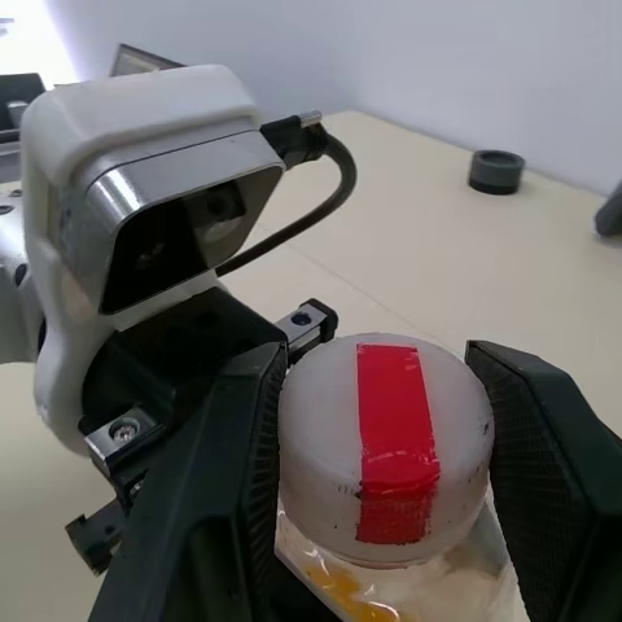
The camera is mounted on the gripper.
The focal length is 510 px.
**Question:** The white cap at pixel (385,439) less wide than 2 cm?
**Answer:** Nope

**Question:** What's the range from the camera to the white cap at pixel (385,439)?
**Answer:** It's roughly 7.9 cm from the lens.

